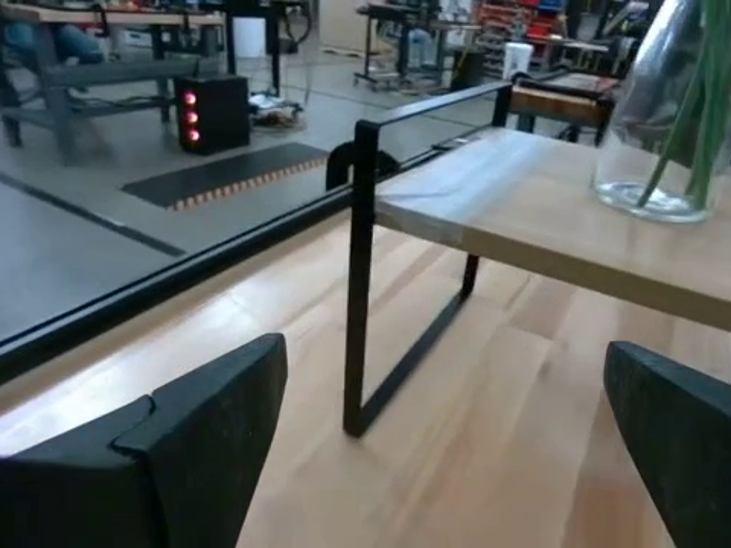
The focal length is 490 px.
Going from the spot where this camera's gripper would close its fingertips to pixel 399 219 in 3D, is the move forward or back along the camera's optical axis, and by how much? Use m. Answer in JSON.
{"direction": "forward", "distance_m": 0.106}

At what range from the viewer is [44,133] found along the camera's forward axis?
11.580 ft

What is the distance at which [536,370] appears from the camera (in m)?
0.351

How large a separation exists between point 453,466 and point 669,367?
8.31 inches

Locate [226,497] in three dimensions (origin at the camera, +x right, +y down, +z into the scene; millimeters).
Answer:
(-23, 37, 82)

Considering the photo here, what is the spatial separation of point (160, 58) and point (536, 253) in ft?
12.735

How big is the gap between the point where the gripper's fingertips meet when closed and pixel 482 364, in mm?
260

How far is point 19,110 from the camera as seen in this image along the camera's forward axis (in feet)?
10.436

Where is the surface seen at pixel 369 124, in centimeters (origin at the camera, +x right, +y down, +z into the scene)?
(0.2, -6.2, 20.4)

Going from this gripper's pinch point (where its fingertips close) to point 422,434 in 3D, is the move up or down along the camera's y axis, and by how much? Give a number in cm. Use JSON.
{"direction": "down", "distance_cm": 7.7}

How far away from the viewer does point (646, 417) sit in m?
0.087

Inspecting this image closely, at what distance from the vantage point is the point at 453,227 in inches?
7.98

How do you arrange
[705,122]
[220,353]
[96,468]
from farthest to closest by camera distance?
[220,353] → [705,122] → [96,468]

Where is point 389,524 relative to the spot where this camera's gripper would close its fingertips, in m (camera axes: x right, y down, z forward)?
(-0.008, 0.105, 0.135)

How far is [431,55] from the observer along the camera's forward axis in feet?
18.222

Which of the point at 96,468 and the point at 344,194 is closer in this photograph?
the point at 96,468

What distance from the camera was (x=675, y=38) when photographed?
200mm

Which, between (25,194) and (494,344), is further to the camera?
(25,194)

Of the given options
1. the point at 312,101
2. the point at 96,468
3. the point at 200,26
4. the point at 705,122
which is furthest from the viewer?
the point at 312,101

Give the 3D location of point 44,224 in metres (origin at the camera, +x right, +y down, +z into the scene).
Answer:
(-1.490, -0.231, 2.425)

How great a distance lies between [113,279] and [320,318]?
1910mm

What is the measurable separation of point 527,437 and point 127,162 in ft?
11.365

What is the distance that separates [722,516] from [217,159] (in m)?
3.626

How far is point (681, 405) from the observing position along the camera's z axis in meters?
0.078

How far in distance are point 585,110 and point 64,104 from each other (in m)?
2.830

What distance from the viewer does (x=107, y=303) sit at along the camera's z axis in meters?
0.369

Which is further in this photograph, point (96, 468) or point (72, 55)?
point (72, 55)
